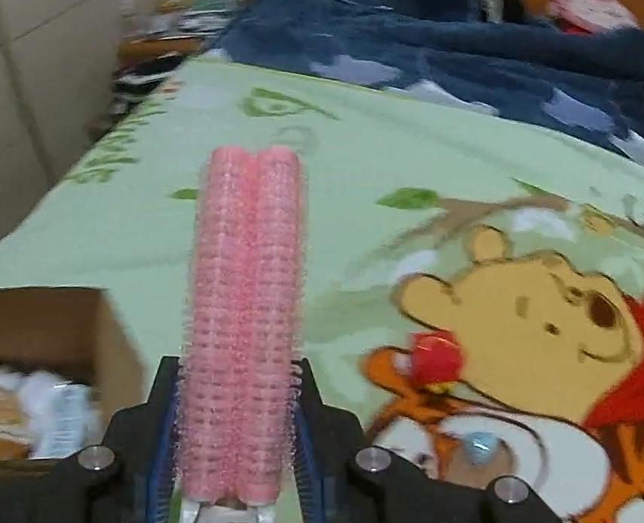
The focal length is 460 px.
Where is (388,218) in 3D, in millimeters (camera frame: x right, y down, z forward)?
(97, -61, 661)

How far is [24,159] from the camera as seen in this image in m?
1.185

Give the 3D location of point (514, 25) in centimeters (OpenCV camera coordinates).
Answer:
(57.5, -64.4, 110.9)

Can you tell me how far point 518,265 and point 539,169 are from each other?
10.07 inches

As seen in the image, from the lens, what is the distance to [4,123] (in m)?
1.065

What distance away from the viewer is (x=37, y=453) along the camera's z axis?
1.135ft

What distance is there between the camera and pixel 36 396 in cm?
39.4

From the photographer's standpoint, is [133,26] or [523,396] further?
[133,26]

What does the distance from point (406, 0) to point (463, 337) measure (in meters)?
1.291

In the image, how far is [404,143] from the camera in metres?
0.797

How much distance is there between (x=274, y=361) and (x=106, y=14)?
5.627 feet

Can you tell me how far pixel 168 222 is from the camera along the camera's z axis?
0.624 meters

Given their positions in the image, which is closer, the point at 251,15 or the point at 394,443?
the point at 394,443

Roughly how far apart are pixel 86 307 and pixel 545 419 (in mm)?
482

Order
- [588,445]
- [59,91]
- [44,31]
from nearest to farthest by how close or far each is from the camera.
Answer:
[588,445], [44,31], [59,91]

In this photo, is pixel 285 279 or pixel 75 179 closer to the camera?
pixel 285 279

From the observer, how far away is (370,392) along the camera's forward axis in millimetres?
480

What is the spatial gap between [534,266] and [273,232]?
594 millimetres

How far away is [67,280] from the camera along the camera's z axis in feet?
1.777

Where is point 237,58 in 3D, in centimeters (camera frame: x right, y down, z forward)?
(-19.4, -49.6, 104.3)

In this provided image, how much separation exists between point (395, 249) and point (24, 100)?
1.187 metres

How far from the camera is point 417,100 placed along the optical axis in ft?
3.055

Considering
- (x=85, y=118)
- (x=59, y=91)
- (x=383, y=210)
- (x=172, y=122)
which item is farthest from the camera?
(x=85, y=118)
